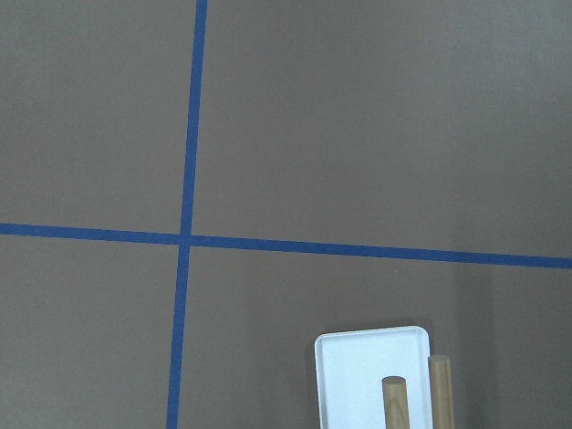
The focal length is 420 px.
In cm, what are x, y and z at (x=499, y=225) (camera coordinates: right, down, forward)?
(20.4, 1.1, 40.5)

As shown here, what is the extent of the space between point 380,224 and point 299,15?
0.694ft

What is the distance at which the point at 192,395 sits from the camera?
0.385m

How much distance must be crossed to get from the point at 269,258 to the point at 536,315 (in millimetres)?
262

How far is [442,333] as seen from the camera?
1.308 feet

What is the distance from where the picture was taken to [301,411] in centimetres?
38.9

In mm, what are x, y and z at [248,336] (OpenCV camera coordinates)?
(-34, 112, 390)

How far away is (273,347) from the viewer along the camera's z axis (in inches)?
15.37

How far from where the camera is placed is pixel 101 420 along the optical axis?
14.95 inches

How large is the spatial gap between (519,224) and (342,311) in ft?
0.623

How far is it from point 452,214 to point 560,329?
15.2 cm

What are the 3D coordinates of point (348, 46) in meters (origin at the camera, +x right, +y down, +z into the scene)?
(0.060, -0.160, 0.404)

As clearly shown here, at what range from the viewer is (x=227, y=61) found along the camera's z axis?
1.306 feet

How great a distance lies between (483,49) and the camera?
1.347ft

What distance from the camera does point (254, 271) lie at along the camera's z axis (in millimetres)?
392

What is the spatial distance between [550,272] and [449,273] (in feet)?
0.328

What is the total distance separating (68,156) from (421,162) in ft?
1.074

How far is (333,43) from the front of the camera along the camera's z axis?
404 millimetres

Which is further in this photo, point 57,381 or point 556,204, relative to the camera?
point 556,204
